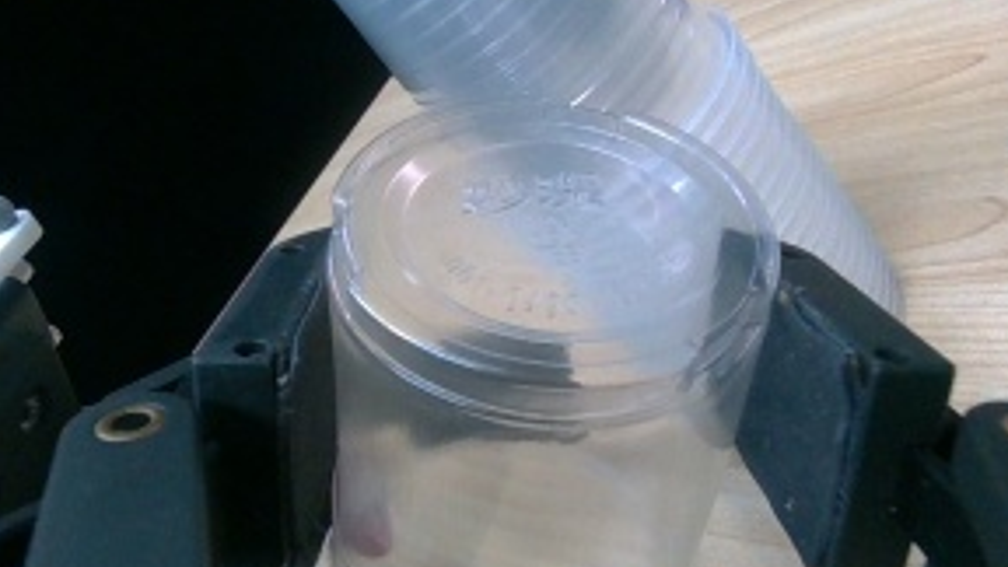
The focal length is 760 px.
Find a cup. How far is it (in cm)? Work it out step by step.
Location: (554, 264)
Edges: (336, 384), (741, 402)
Size in pixels = √((741 - 336)² + (402 - 384)²) = 405 px
Real size ≈ 4.7 cm
Depth = focal length · real size / size in pixels = 760 · 4.7 / 405 = 8.8 cm
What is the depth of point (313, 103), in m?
0.95
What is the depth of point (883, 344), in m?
0.08
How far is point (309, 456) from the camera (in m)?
0.08
